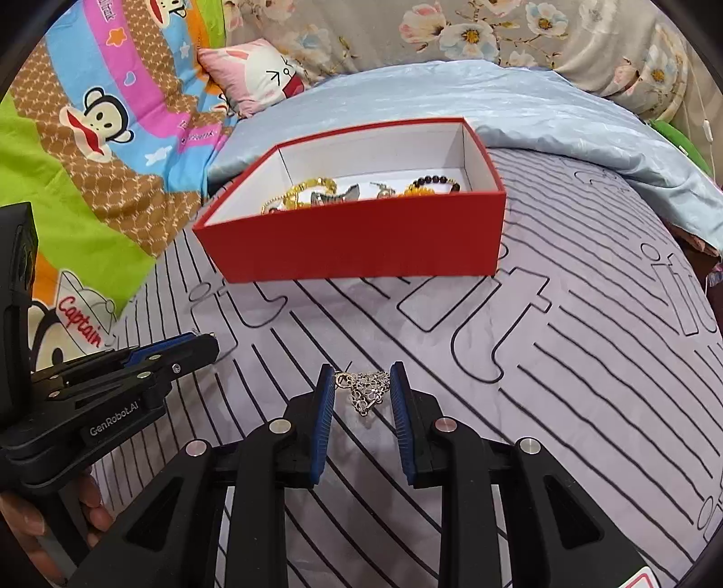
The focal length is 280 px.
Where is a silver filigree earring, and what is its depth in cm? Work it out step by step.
Pixel: (366, 387)
Endpoints: (362, 372), (363, 416)
Size in the image = sqrt((363 - 362)^2 + (416 - 372)^2) = 44 px
True size: about 2.5 cm
Depth = focal length * true size / size in the image = 280 * 2.5 / 44 = 15.9 cm
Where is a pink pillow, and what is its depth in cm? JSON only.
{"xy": [258, 74], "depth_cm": 65.8}
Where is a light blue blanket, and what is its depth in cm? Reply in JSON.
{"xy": [452, 100], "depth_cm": 40.9}
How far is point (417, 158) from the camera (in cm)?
29.1
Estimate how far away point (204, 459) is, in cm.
5.7
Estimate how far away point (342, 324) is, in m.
0.18
